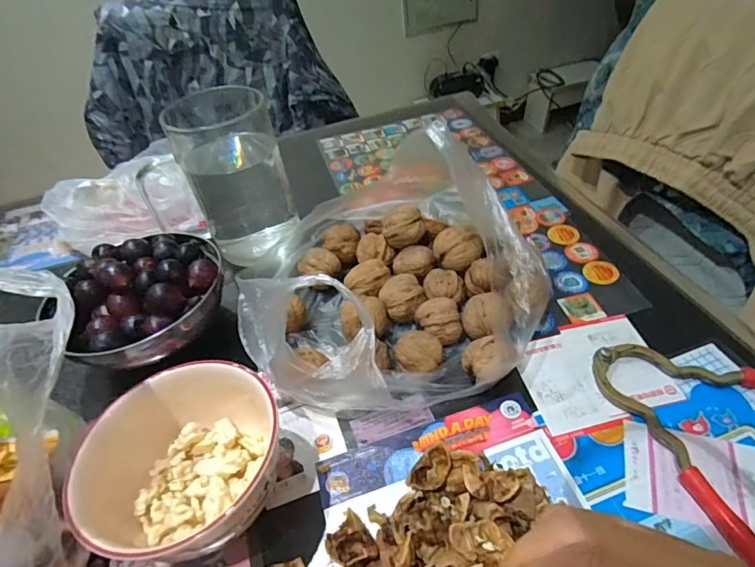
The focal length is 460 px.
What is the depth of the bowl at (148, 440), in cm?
28.6
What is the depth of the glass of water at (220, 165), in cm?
44.4
